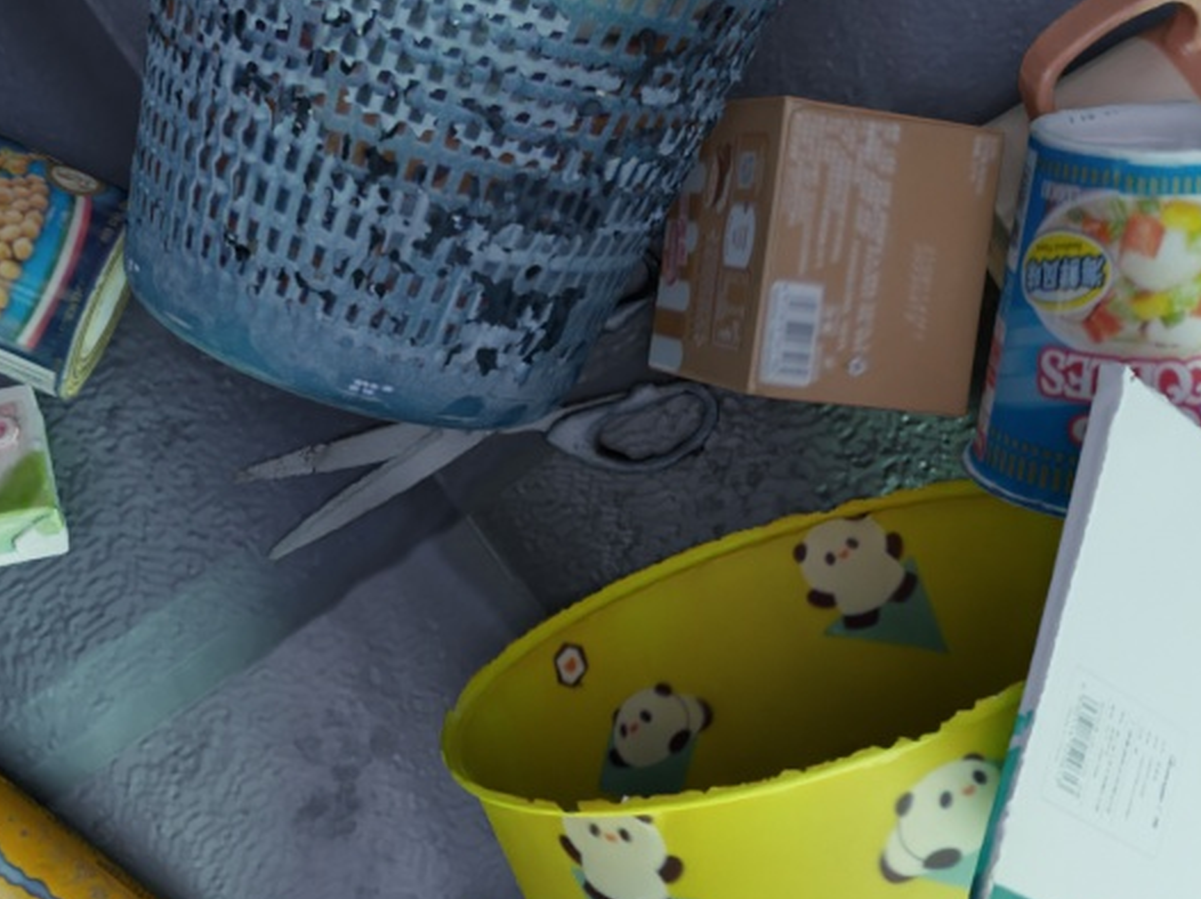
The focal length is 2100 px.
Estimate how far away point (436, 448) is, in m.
0.740
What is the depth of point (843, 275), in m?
0.652
